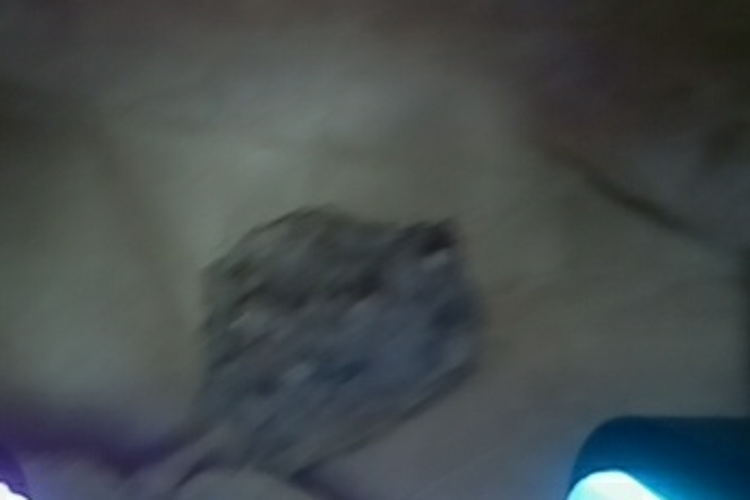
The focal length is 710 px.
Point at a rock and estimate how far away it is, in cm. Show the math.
Location: (342, 320)
Edge pixels: (204, 381), (463, 270)
Apparent size = sqrt((463 - 204)^2 + (381 - 270)^2) = 282 px
Actual size: about 3.7 cm
Depth = focal length * actual size / apparent size = 710 * 3.7 / 282 = 9.3 cm
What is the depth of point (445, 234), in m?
0.087
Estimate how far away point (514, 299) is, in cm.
11.4
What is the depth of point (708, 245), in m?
0.111
